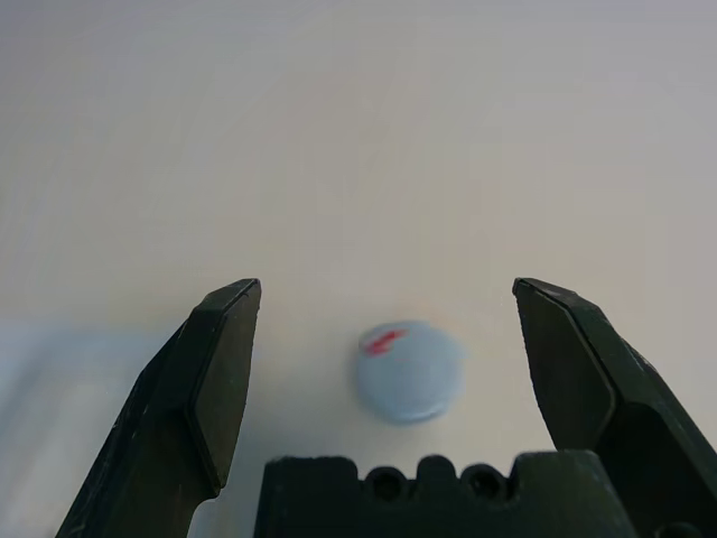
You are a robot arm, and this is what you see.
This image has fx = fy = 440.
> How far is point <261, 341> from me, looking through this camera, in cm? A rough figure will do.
approx. 21 centimeters
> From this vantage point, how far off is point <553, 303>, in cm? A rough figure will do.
approx. 10 centimeters
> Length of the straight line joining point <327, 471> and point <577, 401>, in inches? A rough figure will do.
approx. 2 inches
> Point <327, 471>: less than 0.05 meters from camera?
nope
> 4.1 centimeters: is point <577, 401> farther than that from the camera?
yep
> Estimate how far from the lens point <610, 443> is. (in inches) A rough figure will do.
approx. 3 inches
